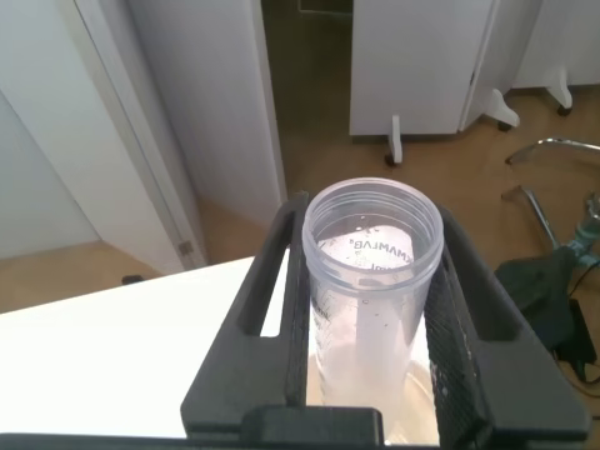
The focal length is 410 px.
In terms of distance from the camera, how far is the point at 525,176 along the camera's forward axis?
1320mm

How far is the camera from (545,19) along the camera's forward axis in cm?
141.0

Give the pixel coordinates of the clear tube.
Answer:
(373, 288)

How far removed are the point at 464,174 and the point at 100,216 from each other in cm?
114.6

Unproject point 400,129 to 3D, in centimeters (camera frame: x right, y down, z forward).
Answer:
(36.1, -34.2, 143.3)

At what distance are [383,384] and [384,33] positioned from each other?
1244 mm

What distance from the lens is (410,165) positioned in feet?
4.586

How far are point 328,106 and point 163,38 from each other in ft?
2.852

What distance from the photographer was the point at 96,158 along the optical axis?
907mm

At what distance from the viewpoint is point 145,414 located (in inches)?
9.69

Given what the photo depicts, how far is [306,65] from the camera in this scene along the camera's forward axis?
185.2cm

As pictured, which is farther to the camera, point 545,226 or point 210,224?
point 210,224

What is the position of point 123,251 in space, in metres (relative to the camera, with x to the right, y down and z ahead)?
(-0.548, 0.084, 1.302)

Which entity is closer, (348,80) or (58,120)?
(58,120)

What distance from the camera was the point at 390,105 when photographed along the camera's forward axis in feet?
4.484

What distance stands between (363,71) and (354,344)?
1.294 m

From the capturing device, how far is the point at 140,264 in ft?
4.164

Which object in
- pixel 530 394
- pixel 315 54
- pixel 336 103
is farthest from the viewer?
pixel 315 54
